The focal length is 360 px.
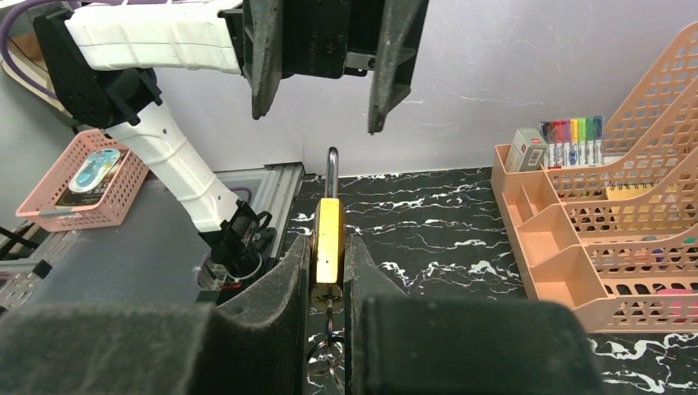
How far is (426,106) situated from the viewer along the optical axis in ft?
2.382

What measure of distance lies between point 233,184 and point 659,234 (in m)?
0.837

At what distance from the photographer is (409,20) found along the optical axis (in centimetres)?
16.8

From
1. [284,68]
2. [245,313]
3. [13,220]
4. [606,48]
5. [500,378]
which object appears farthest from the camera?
[13,220]

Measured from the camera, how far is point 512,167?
2.070ft

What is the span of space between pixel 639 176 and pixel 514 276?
0.274 meters

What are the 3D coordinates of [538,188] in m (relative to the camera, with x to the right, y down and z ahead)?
(0.326, -0.023, 0.613)

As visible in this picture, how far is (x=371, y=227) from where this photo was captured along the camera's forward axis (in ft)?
2.249

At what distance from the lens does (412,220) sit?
68.1 centimetres

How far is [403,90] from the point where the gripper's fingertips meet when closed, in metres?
0.117

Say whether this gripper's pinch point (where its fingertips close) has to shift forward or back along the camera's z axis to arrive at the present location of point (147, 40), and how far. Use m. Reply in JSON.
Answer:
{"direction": "forward", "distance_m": 0.188}

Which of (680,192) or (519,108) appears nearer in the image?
(680,192)

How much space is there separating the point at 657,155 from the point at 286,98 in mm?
663

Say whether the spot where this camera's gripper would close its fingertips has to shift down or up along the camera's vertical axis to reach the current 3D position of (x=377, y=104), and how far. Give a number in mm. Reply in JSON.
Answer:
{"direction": "up", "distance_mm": 60}

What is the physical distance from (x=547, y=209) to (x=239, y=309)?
573 millimetres

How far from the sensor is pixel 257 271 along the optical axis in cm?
62.3

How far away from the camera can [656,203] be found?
521 millimetres

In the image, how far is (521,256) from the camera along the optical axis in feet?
1.804

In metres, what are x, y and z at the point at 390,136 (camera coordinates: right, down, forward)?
(0.090, -0.143, 0.785)

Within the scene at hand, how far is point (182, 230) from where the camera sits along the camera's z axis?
77.3 centimetres

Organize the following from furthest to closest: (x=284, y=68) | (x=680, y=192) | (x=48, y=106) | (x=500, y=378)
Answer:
(x=48, y=106) → (x=680, y=192) → (x=284, y=68) → (x=500, y=378)

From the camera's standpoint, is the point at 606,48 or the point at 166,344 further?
the point at 606,48

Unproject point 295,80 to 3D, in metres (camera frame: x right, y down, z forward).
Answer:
(-0.107, -0.242, 0.713)

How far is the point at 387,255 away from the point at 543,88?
0.438 meters

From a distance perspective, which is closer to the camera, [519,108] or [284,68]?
[284,68]

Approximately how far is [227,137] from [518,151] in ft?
2.029

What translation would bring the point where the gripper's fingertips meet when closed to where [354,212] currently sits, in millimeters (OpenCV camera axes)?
(17, 6, 572)
